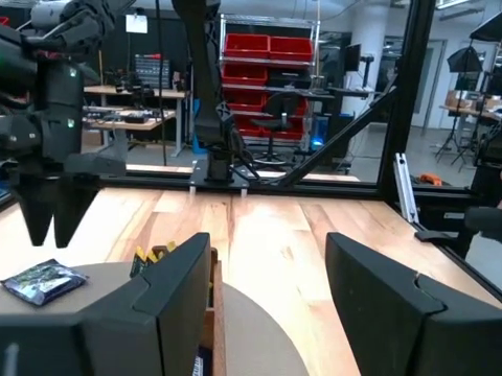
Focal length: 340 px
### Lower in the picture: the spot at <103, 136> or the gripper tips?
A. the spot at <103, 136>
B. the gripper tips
B. the gripper tips

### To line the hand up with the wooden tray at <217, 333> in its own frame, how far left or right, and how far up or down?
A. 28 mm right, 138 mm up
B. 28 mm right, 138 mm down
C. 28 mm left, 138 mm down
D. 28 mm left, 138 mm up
C. 28 mm left, 138 mm down

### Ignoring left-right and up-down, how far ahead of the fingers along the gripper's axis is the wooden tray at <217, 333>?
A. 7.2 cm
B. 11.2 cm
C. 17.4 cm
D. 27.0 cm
B. 11.2 cm

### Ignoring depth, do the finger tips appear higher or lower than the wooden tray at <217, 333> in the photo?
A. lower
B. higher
B. higher

